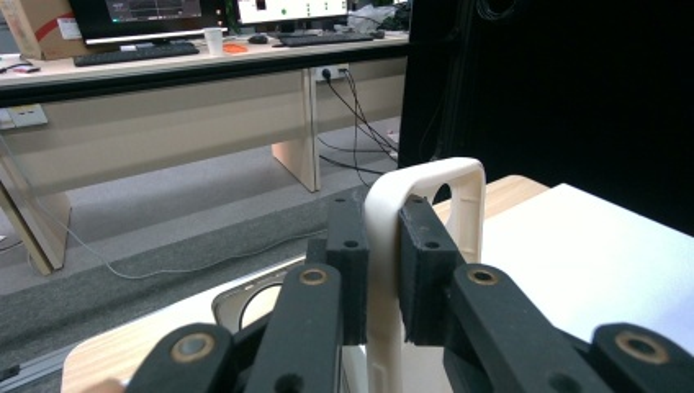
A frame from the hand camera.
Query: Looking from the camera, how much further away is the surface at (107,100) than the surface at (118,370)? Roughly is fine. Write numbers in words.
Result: Ninety-one centimetres
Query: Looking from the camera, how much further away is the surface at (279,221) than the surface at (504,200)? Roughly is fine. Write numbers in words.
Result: One hundred seven centimetres
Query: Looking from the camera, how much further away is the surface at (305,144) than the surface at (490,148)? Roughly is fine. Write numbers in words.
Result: Thirty-seven centimetres
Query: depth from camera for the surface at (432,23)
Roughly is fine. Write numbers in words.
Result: One hundred thirty-six centimetres
